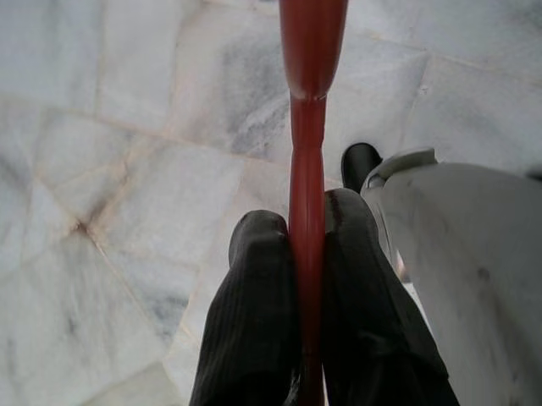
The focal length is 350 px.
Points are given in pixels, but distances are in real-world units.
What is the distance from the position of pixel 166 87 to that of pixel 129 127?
109 millimetres

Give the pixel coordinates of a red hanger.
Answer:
[309,101]

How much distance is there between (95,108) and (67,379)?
0.607 meters

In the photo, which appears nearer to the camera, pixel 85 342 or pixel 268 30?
pixel 268 30

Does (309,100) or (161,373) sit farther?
(161,373)

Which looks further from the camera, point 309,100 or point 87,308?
point 87,308

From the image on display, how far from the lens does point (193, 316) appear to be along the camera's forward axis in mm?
697

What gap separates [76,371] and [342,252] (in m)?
0.910

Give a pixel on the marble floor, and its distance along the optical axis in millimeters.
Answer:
[102, 169], 699 millimeters

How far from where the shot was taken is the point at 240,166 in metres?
0.650

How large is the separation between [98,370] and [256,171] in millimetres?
565

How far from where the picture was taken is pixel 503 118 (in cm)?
57.8

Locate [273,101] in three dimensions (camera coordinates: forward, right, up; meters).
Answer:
(0.624, -0.004, 0.184)

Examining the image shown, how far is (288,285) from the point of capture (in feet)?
0.207

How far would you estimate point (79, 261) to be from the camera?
28.69 inches

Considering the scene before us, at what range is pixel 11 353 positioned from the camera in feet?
2.584

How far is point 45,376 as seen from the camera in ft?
2.558

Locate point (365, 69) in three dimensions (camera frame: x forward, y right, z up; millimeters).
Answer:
(596, 158, 233)

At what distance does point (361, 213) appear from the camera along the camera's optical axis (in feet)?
0.264
